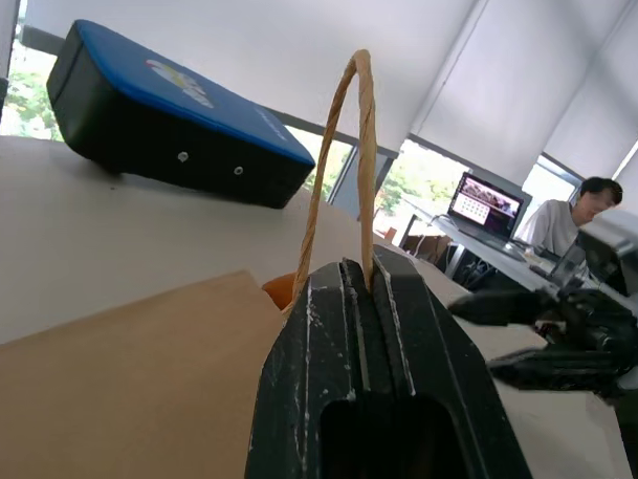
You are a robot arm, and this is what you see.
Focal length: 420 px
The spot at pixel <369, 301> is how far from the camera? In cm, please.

7.4 cm

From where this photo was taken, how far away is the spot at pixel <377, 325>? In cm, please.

6.9 cm

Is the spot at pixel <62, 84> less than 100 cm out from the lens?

yes

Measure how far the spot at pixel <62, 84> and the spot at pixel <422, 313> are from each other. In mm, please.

593 mm

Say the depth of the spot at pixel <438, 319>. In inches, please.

2.6 in

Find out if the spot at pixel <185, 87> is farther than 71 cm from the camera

no

